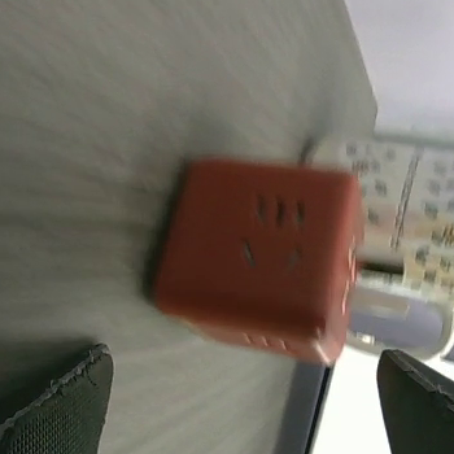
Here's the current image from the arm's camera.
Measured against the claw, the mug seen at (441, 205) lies right.
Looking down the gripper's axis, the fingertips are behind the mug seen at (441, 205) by 124 millimetres.
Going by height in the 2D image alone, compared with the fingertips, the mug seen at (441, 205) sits higher.
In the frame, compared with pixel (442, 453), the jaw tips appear higher.
